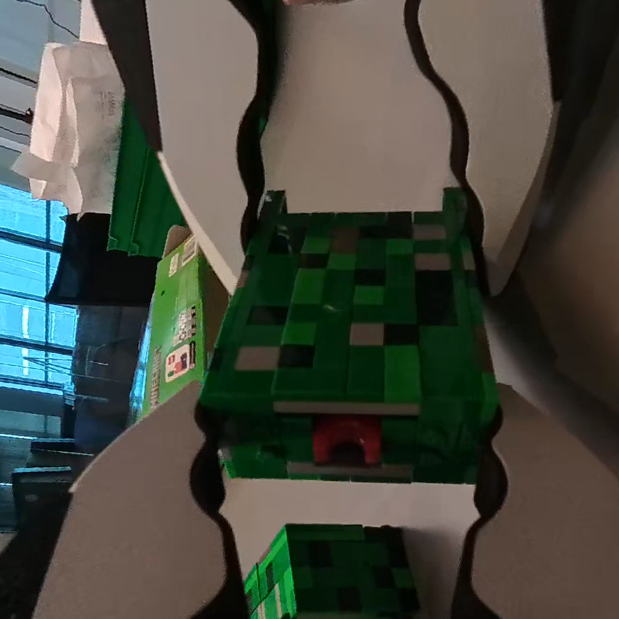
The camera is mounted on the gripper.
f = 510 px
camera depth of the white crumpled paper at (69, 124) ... 55.9 cm
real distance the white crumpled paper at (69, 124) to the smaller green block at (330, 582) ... 53.3 cm
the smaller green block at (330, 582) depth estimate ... 15.7 cm
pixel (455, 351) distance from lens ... 11.4 cm
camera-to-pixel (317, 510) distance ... 25.8 cm
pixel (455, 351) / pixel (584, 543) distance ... 5.2 cm
